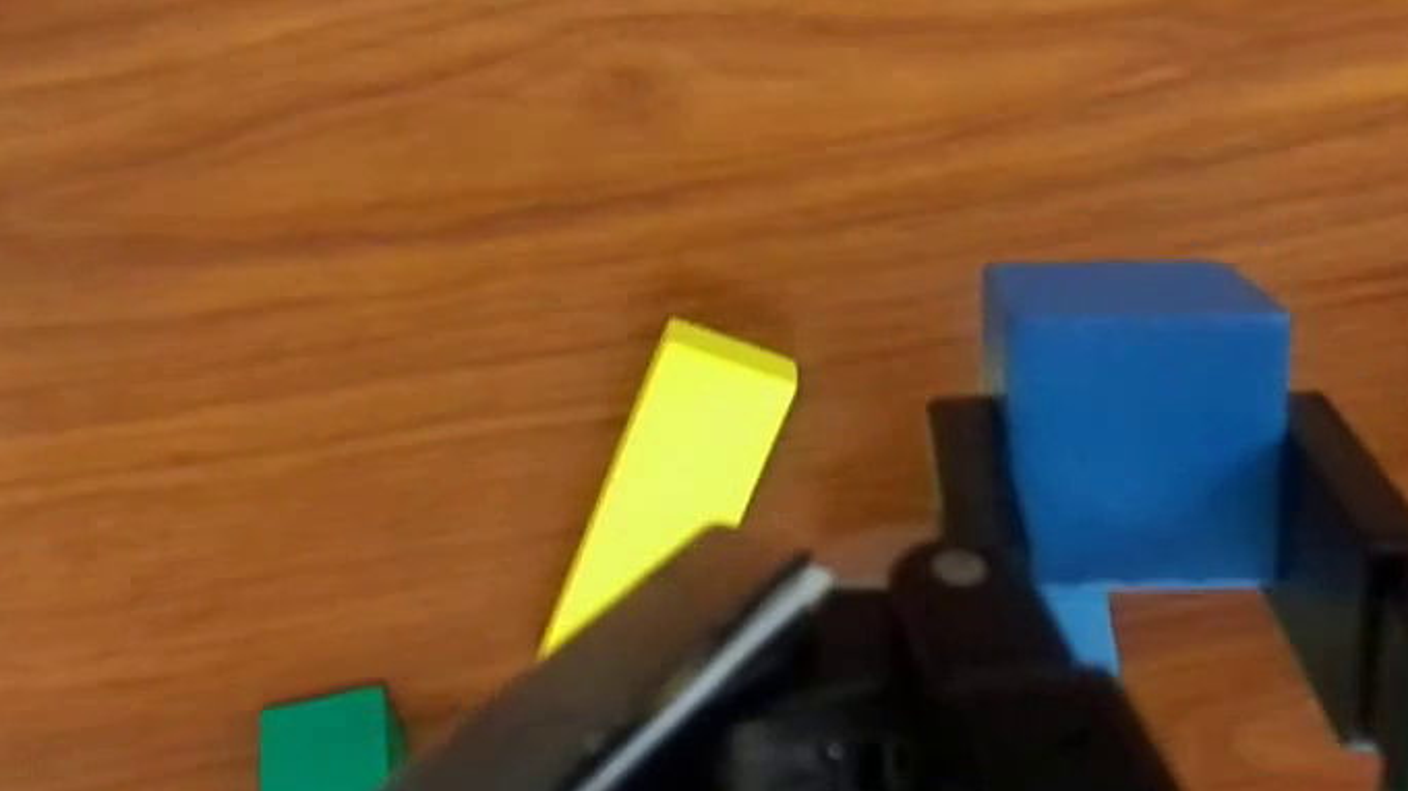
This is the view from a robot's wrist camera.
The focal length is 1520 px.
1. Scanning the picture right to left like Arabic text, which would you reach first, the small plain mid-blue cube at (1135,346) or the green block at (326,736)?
the small plain mid-blue cube
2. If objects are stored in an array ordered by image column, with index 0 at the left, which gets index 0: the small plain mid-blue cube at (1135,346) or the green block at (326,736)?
the green block
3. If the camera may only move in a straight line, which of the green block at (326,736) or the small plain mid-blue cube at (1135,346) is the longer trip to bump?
the green block
